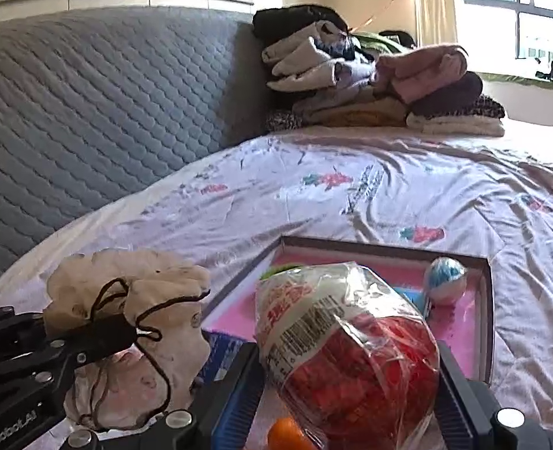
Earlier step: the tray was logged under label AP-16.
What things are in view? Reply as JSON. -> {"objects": ["bed", "headboard", "pile of folded fabrics", "tray with a dark rim", "clear plastic bag with red contents", "beige cloth pouch with dark cord", "small round teal and white object", "orange object", "black gripper", "window"]}
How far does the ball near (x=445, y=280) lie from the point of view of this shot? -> 33.7 cm
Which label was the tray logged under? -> The tray was logged under label AP-16.
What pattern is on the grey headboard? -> It has a quilted diamond pattern.
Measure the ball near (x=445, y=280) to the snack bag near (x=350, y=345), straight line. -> 29.5 cm
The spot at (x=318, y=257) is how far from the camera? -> 50.9 cm
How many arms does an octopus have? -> An octopus has eight arms.
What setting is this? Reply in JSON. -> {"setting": "bedroom", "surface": "bed"}
